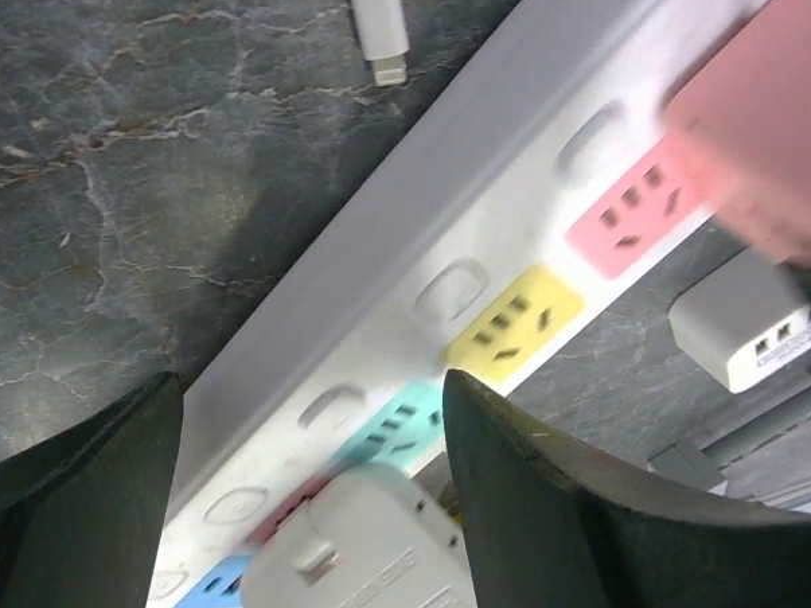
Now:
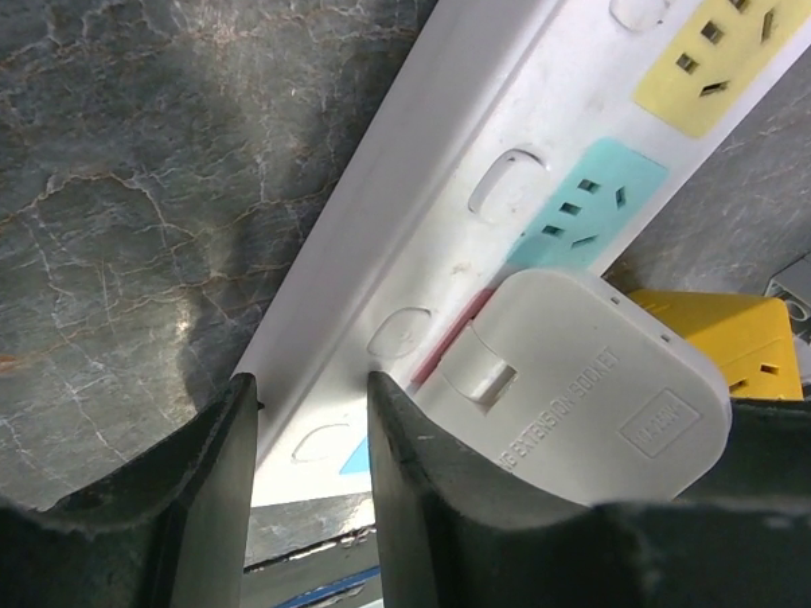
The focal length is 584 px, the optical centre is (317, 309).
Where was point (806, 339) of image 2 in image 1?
hidden
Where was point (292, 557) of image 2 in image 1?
out of view
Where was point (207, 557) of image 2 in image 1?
on the gripper
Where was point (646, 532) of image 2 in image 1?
on the gripper
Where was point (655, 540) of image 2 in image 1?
on the gripper
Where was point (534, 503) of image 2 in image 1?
on the gripper
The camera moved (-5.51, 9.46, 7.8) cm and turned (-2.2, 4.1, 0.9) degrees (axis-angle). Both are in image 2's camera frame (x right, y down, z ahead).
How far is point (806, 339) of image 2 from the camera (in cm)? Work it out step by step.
In image 1: hidden, so can't triangulate
Estimated depth ≈ 30.4 cm
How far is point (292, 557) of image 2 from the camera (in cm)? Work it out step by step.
In image 1: out of view, so can't triangulate
Estimated depth ≈ 29.4 cm
